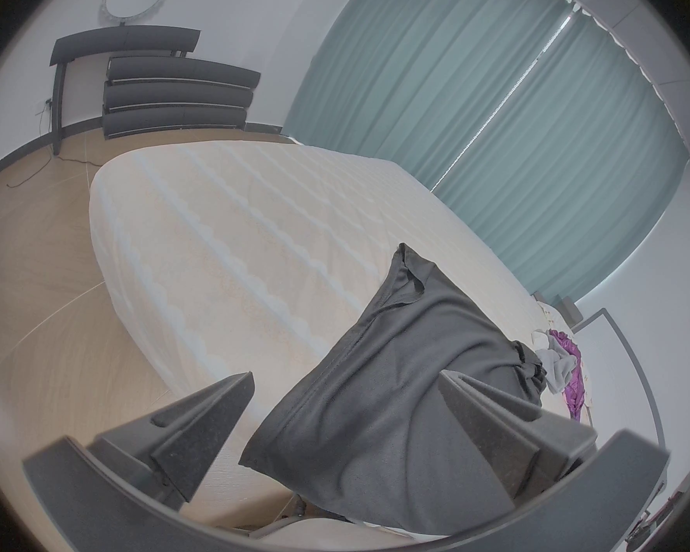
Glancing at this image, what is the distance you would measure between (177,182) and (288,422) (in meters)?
0.307

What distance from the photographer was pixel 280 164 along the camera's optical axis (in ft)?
1.242

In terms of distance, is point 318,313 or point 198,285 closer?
point 198,285

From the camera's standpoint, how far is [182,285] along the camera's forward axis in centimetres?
15.1

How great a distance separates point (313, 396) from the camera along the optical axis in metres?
0.148

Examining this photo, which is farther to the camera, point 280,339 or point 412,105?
point 412,105

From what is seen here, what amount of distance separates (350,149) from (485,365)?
189.1 cm

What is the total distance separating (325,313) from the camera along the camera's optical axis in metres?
0.209

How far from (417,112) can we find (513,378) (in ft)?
5.804

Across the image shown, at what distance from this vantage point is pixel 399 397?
0.178 meters

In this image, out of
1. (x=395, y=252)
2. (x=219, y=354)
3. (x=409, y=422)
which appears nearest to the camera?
(x=219, y=354)

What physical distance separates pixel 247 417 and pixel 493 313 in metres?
0.589

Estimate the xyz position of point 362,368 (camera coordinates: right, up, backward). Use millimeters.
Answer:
(16, -89, -183)

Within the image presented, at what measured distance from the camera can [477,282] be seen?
537 mm

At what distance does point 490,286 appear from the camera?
59.8 centimetres

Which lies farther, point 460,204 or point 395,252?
point 460,204

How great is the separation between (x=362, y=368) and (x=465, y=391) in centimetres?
13.1

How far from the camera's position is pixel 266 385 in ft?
0.466

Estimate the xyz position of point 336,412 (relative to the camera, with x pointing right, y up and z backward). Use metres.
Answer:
(-0.007, -0.113, -0.147)

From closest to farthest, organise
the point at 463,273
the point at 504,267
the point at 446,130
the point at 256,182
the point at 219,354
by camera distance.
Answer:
the point at 219,354, the point at 256,182, the point at 463,273, the point at 504,267, the point at 446,130

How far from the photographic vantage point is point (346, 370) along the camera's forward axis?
174 millimetres

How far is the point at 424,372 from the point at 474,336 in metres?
0.179

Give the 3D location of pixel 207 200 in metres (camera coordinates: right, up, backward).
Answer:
(-0.175, 0.097, -0.218)
